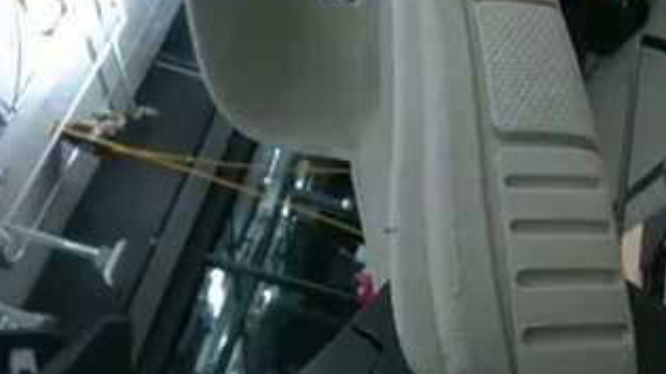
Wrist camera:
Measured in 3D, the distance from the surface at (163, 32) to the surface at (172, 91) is 43 centimetres.
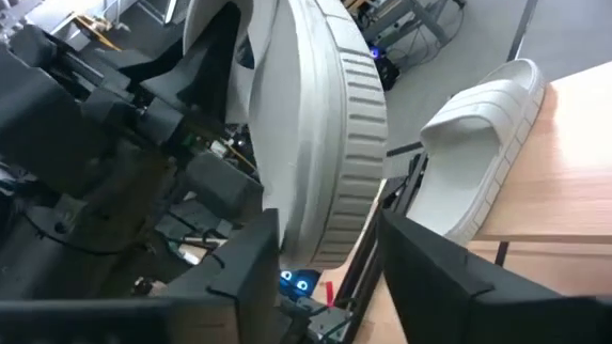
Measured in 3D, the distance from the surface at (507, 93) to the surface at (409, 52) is 351 centimetres.
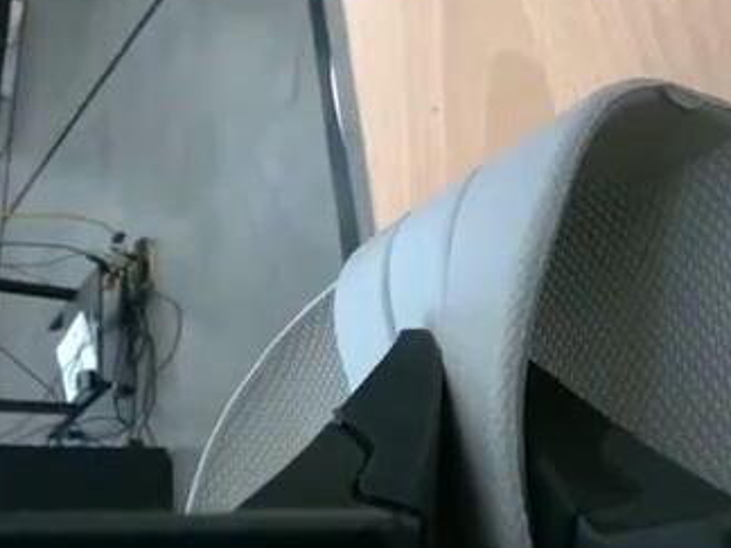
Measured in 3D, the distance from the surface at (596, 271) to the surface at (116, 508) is 242 centimetres.
